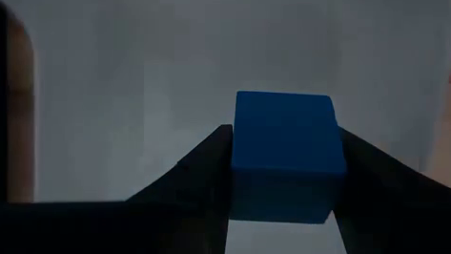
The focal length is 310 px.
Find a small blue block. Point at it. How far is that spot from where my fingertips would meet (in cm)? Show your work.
Where the fingertips would meet: at (281, 140), depth ≈ 11.0 cm
Small blue block: at (288, 157), depth ≈ 7.8 cm
Forward = object depth - fingertip depth = 7.8 - 11.0 = -3.2 cm
Right of the fingertips ≈ -0.1 cm
Down from the fingertips ≈ -0.1 cm
Straight-line distance = √(forward² + right² + down²) = √((-3.2)² + (-0.1)² + (-0.1)²) = 3.2 cm
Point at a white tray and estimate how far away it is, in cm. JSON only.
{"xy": [375, 27], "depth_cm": 17.1}
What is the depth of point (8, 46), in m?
0.164
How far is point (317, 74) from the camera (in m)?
0.173
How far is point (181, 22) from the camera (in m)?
0.167
